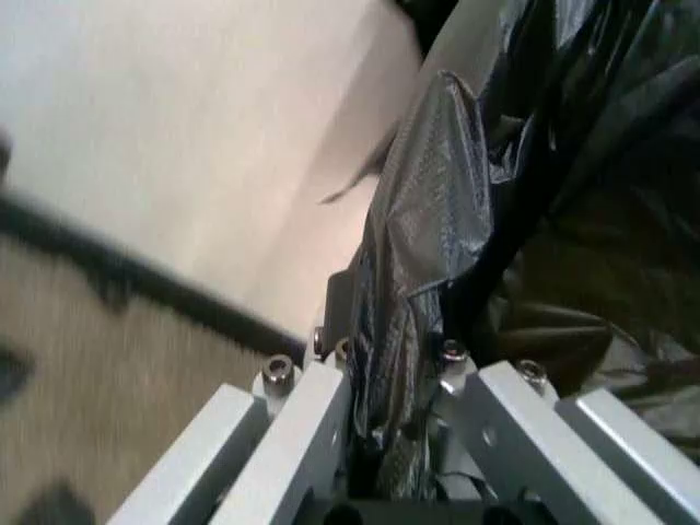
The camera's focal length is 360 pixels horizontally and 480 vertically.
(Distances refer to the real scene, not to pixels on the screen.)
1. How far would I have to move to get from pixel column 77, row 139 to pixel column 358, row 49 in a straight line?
Around 28.9cm.
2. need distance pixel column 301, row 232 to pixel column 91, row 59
Close to 23.7cm.
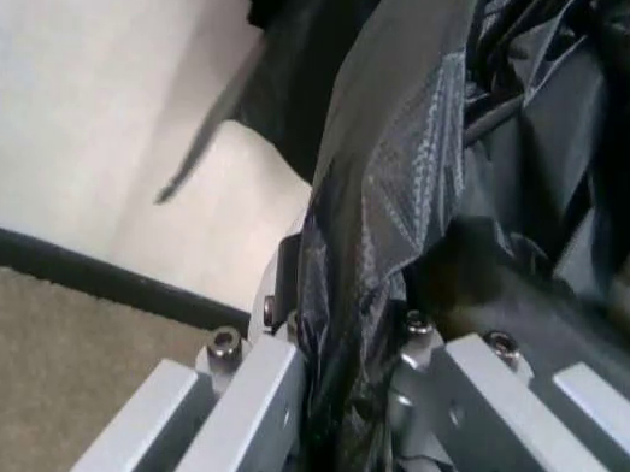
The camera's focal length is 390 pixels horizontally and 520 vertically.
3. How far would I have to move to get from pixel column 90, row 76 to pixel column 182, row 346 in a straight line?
Around 34.4cm.
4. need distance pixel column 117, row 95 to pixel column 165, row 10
Close to 8.7cm.
